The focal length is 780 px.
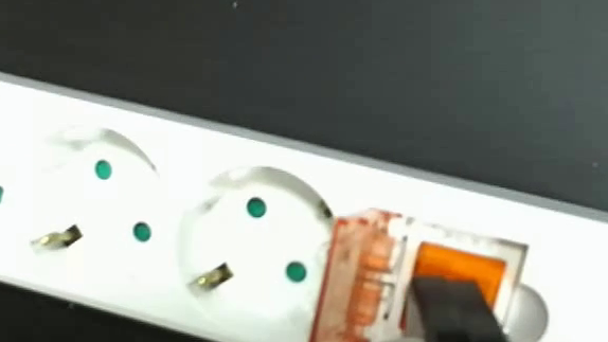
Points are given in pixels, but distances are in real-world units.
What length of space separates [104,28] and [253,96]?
0.048 m

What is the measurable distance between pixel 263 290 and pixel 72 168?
5.7 centimetres

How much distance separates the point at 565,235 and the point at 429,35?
0.069 m

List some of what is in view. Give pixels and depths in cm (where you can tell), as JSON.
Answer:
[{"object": "orange switch", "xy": [476, 266], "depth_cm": 17.3}, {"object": "white extension cord", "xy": [165, 177]}]

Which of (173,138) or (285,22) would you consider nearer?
(173,138)

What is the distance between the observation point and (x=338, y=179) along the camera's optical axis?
0.579 ft

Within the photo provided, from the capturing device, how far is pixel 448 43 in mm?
209

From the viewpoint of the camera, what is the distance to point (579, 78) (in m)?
0.203

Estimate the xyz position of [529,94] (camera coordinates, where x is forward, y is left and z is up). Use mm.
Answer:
(205, -59, 20)

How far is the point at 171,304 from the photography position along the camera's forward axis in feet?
0.626

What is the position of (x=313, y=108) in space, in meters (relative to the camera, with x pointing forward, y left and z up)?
(0.216, -0.003, 0.017)

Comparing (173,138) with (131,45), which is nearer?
(173,138)

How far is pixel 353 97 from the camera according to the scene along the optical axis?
21.4 cm

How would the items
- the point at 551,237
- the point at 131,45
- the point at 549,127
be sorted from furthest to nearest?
the point at 131,45
the point at 549,127
the point at 551,237

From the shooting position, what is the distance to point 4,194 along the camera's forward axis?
19.9 cm

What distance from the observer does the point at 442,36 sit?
210mm

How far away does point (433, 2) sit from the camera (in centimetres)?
21.0

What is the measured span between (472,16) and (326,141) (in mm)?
50
